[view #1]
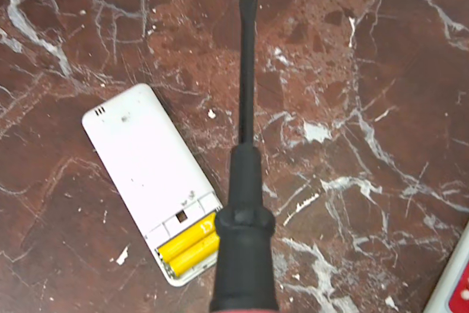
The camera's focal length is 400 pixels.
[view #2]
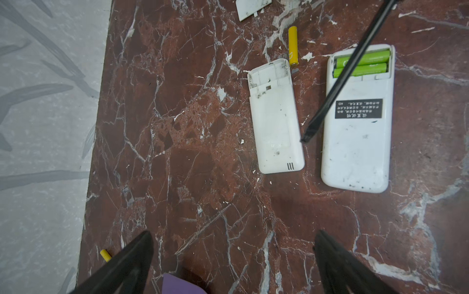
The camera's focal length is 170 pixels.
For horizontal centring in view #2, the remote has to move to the left.
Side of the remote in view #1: left.
